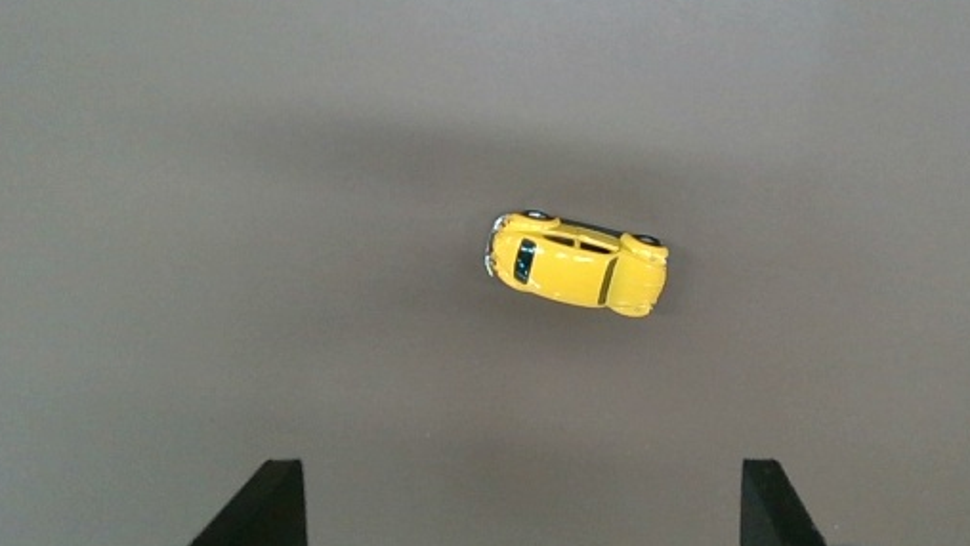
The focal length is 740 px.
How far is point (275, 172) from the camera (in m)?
0.444
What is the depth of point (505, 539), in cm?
50.7
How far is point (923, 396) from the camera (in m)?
0.486
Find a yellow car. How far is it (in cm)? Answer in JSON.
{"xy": [560, 260], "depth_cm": 42.4}
